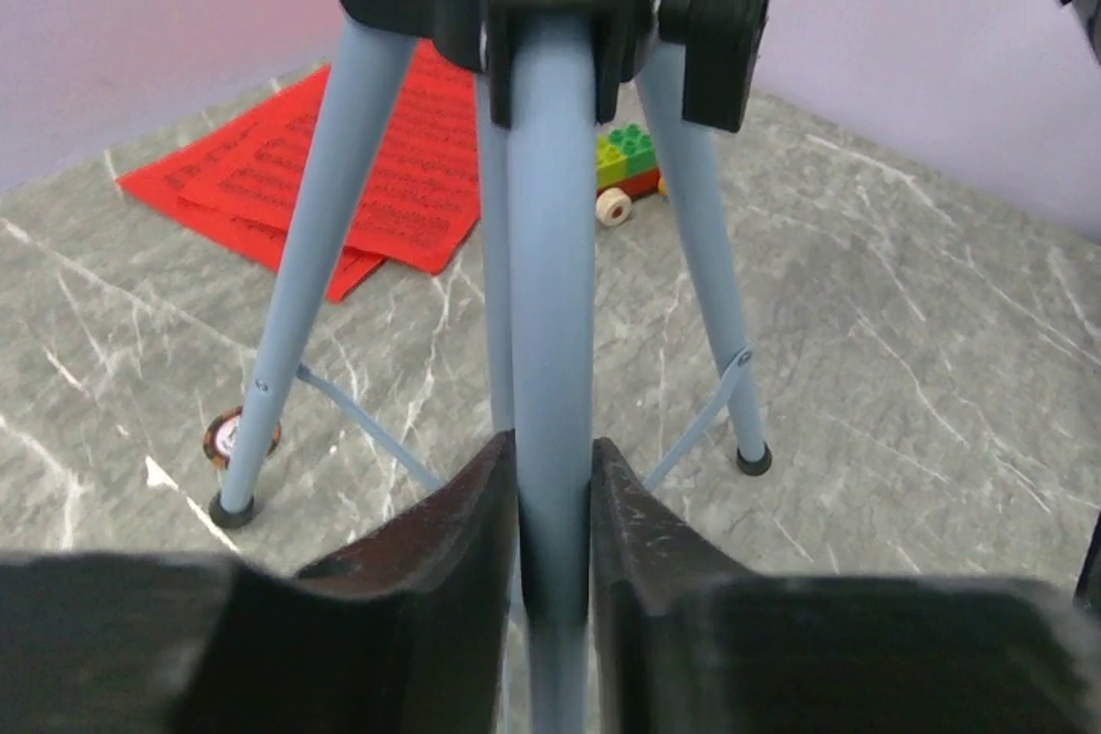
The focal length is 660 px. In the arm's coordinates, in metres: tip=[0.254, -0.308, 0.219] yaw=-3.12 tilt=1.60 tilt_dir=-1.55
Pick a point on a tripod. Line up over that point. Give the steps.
Tripod: pixel (580, 46)
Spot straight below the gripper: (553, 448)
Gap right in the picture ≈ 0.001 m
Gap up in the picture ≈ 0.025 m
Picture right, in the arm's axes = (cos(yaw), sin(yaw)) = (cos(-3.12), sin(-3.12)) = (-1.000, -0.022)
Picture up, in the arm's axes = (-sin(yaw), cos(yaw)) = (0.022, -1.000)
Move = gap right · picture right + gap up · picture up = 0.001 · (-1.000, -0.022) + 0.025 · (0.022, -1.000) = (0.000, -0.025) m
New position = tip + move = (0.254, -0.308) + (0.000, -0.025) = (0.254, -0.333) m
Distance to move = √(0.000² + (-0.025)²) = 0.025 m
Already lined up (within 0.02 m)? 0.025 ≥ 0.02, so no
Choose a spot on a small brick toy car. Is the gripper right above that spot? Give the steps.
Small brick toy car: pixel (629, 179)
Spot straight below the gripper: (553, 448)
Gap right in the picture ≈ 0.052 m
Gap up in the picture ≈ 0.356 m
Picture right, in the arm's axes = (cos(yaw), sin(yaw)) = (cos(-3.12), sin(-3.12)) = (-1.000, -0.022)
Picture up, in the arm's axes = (-sin(yaw), cos(yaw)) = (0.022, -1.000)
Move = gap right · picture right + gap up · picture up = 0.052 · (-1.000, -0.022) + 0.356 · (0.022, -1.000) = (-0.044, -0.357) m
New position = tip + move = (0.254, -0.308) + (-0.044, -0.357) = (0.210, -0.665) m
Distance to move = √((-0.044)² + (-0.357)²) = 0.360 m
Lined up (within 0.02 m)? 0.360 ≥ 0.02, so no
